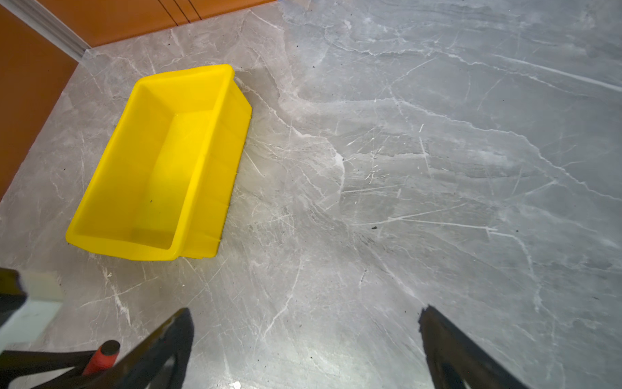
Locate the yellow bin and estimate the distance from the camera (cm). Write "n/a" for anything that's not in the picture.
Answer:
column 184, row 73, 32 cm
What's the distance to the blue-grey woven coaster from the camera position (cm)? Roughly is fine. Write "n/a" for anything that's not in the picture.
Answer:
n/a
